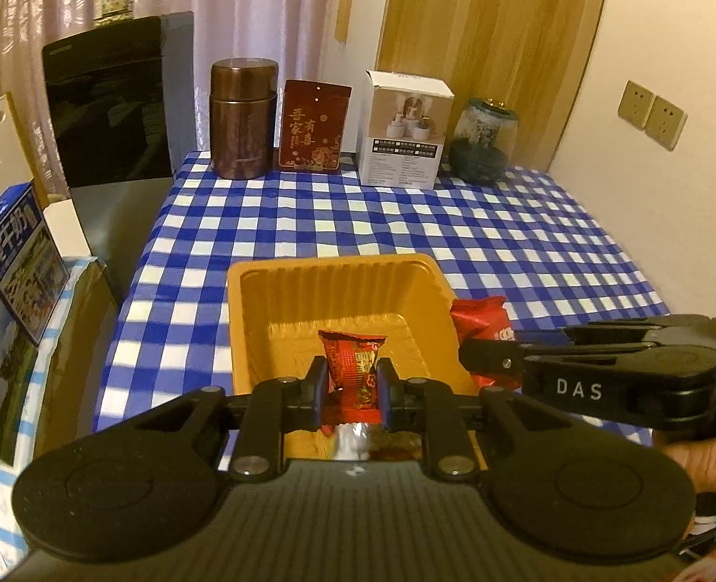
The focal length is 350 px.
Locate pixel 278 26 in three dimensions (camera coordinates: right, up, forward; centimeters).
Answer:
(-30.9, 103.3, 105.6)

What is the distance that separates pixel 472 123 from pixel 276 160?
0.37 m

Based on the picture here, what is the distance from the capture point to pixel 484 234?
0.54 meters

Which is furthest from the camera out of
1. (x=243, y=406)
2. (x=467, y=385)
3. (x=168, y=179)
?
(x=168, y=179)

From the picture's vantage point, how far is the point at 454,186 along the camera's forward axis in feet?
2.08

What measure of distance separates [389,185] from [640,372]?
1.806 feet

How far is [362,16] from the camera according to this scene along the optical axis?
611 millimetres

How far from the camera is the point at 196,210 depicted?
47.0 cm

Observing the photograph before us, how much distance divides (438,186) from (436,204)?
2.83 inches

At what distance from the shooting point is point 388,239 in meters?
0.49

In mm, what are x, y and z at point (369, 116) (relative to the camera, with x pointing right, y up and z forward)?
(18, 275, 505)

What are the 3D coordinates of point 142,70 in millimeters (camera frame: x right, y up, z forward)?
(-436, 440, 500)

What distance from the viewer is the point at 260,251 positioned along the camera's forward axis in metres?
0.43

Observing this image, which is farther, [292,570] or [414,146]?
[414,146]

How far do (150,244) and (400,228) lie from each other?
0.36 metres

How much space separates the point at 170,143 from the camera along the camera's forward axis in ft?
2.13

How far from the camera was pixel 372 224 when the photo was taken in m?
0.51

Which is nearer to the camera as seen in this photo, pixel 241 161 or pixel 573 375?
pixel 573 375

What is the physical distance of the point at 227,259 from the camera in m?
0.41

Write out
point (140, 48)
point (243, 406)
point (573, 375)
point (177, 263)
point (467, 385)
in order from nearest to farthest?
point (243, 406) < point (573, 375) < point (467, 385) < point (177, 263) < point (140, 48)

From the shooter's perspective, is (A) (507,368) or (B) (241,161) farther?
(B) (241,161)

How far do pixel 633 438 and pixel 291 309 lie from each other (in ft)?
1.43

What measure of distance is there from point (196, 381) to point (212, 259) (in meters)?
0.17
